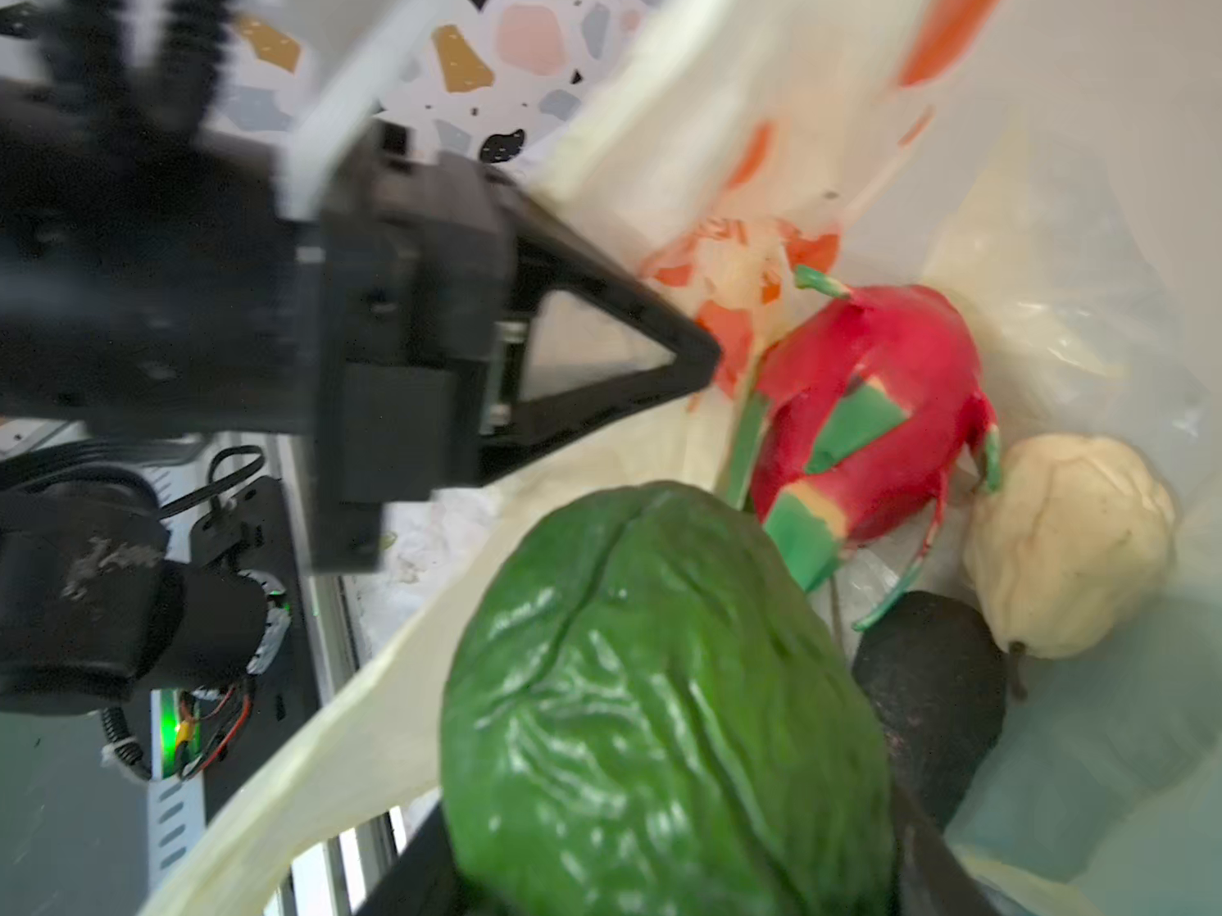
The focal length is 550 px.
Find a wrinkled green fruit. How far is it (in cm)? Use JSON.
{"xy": [667, 760], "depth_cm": 5.9}
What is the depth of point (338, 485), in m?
0.103
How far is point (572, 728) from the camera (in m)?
0.062
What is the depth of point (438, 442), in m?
0.106
